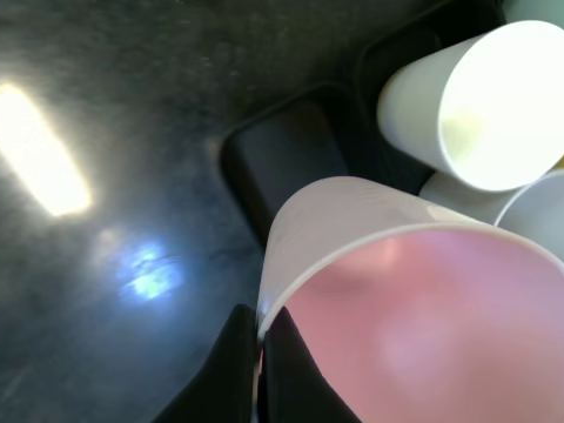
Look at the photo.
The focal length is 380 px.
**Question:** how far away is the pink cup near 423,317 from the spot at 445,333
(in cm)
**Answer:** 1.0 cm

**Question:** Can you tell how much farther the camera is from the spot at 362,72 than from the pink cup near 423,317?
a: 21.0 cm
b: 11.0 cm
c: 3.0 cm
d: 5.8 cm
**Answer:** b: 11.0 cm

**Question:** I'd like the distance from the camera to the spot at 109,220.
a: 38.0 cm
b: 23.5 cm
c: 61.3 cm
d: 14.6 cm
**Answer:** b: 23.5 cm

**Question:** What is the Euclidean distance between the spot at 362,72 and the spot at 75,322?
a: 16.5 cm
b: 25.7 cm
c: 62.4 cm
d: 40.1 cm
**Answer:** b: 25.7 cm

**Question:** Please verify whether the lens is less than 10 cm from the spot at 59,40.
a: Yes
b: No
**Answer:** b: No

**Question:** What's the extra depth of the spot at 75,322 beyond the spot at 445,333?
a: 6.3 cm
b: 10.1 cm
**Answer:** b: 10.1 cm

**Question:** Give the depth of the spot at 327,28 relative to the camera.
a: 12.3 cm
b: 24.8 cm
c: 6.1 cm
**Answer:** b: 24.8 cm

